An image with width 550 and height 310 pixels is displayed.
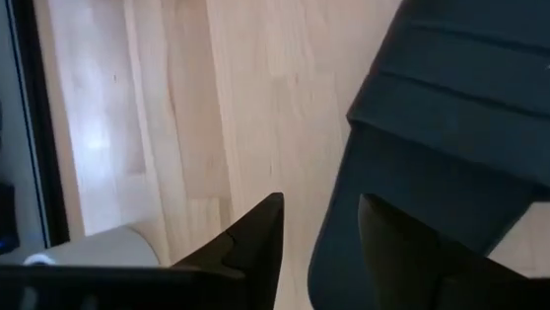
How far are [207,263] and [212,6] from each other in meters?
0.220

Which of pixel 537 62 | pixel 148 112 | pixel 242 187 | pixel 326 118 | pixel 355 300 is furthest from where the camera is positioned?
pixel 148 112

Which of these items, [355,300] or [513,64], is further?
[355,300]

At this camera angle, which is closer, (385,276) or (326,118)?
(385,276)

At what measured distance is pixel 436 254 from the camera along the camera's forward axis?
0.208 feet

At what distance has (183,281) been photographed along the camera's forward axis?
0.037 metres

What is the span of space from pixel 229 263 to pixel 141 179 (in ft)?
0.827

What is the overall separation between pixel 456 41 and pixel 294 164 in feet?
0.403

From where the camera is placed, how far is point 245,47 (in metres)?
0.225

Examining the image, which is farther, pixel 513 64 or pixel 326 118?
pixel 326 118

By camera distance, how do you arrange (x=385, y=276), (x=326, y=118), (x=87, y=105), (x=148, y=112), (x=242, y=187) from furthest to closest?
(x=87, y=105), (x=148, y=112), (x=242, y=187), (x=326, y=118), (x=385, y=276)

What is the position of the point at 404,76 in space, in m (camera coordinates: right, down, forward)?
(0.053, -0.032, 0.128)

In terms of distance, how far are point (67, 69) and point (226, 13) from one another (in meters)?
0.197

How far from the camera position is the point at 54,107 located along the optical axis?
340mm

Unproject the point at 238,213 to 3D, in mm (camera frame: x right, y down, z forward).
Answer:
(-28, 44, 241)

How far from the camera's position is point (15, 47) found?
351mm

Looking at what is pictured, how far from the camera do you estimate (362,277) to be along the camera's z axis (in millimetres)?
168

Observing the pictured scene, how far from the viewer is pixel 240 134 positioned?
23.3 centimetres

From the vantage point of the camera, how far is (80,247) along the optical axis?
274 millimetres

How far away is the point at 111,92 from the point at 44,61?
0.111m

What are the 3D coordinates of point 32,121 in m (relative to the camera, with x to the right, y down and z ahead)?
(-0.260, -0.035, 0.348)

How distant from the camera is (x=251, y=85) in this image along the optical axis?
22.5 centimetres

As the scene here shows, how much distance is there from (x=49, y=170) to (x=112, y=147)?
10.8 cm
